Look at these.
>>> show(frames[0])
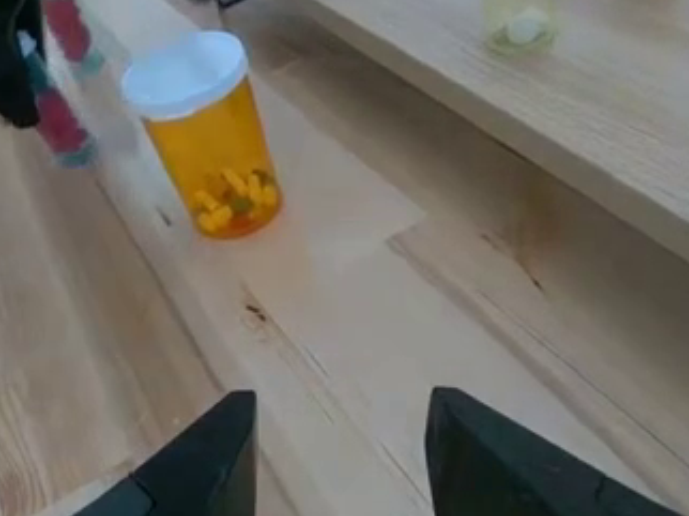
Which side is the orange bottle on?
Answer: left
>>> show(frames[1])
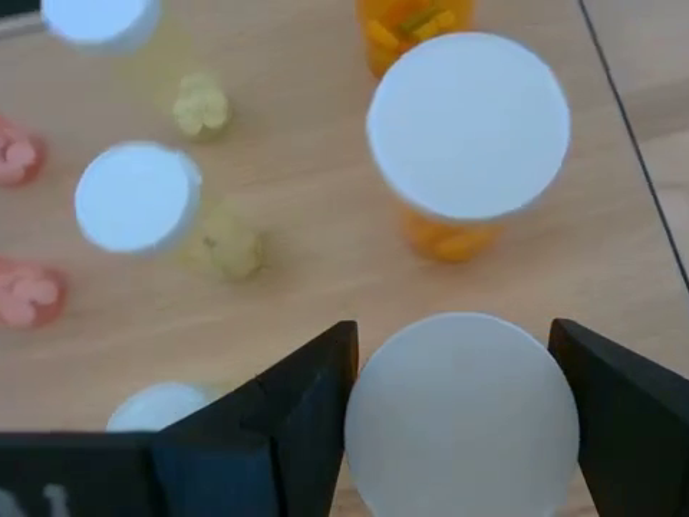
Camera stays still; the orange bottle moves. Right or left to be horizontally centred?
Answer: right
